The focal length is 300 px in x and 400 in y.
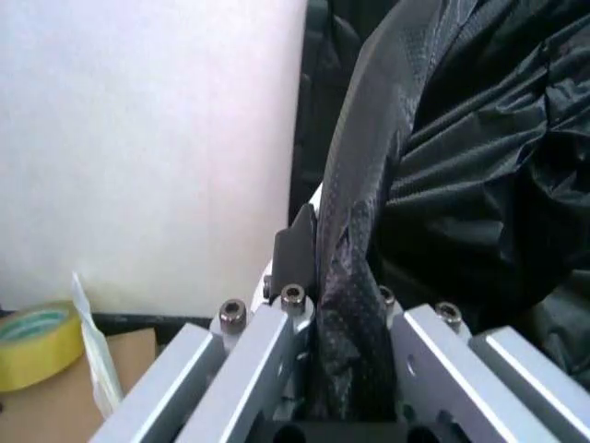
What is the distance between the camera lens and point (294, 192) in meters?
0.40

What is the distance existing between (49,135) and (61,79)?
6.0 cm

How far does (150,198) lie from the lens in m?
0.42

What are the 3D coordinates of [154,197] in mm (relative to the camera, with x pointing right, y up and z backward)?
(-196, 27, -416)

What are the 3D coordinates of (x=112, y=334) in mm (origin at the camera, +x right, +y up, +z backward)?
(-306, -140, -499)

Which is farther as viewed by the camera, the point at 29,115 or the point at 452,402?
the point at 29,115

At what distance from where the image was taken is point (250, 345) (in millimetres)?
73

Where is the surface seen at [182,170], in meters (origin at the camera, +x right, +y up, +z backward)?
(-0.152, 0.054, -0.402)

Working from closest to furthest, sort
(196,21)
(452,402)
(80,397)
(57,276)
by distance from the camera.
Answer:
(452,402) → (196,21) → (80,397) → (57,276)

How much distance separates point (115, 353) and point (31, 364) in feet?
0.32

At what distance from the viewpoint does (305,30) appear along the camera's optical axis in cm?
33.3

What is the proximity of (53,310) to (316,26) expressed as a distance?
493mm

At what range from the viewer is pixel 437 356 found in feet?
0.22

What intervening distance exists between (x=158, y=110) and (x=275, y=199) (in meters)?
0.17

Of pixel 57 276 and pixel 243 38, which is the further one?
pixel 57 276

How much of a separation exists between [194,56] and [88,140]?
0.16 m

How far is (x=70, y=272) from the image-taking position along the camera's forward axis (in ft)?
1.50

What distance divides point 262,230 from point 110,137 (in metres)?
0.22

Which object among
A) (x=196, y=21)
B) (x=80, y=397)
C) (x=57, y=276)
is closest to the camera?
(x=196, y=21)

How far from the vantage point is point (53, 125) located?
1.194ft

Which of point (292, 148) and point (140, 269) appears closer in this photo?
point (292, 148)

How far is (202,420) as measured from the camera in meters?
0.06

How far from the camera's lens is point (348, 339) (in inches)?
3.49
